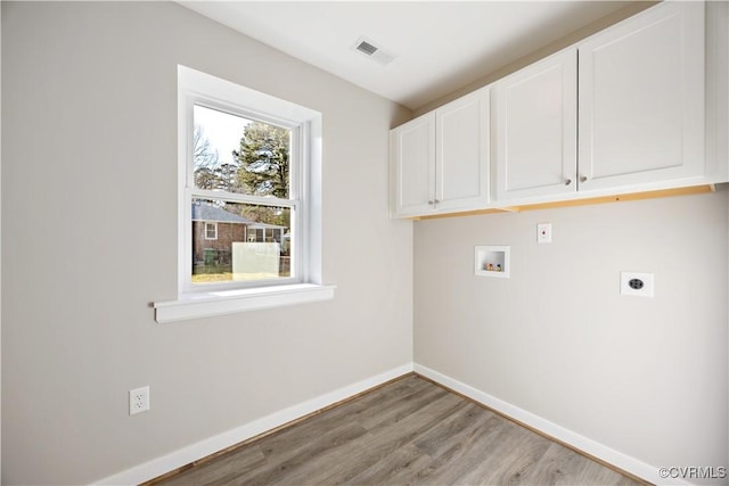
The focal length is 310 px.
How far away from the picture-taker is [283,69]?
2.05 meters

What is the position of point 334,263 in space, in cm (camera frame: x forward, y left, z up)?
(234, 23, -16)

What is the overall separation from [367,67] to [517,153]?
1.23 metres

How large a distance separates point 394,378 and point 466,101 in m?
2.31

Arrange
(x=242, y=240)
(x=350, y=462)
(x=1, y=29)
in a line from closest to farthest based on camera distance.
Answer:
(x=1, y=29) < (x=350, y=462) < (x=242, y=240)

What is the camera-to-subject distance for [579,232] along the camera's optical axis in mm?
1818

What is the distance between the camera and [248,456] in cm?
176

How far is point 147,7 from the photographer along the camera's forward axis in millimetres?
1550

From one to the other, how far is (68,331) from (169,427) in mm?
701

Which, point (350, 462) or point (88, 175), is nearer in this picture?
point (88, 175)

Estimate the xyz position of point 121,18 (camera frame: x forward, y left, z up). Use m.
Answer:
(1.48, 1.18, 1.09)

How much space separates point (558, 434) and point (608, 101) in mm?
1917

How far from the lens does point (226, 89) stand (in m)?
1.88

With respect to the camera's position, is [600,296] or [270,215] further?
[270,215]

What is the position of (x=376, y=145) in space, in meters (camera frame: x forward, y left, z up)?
(2.60, -0.10, 0.83)

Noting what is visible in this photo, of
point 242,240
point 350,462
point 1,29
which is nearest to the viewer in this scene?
point 1,29

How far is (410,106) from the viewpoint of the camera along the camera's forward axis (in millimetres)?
2844

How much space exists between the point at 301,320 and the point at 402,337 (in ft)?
3.59

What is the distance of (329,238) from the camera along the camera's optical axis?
7.56 feet

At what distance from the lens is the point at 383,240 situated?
2.65 meters

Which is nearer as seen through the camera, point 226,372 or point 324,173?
point 226,372

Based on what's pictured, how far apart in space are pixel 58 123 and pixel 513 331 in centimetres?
278

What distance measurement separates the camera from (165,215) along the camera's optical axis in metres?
1.62
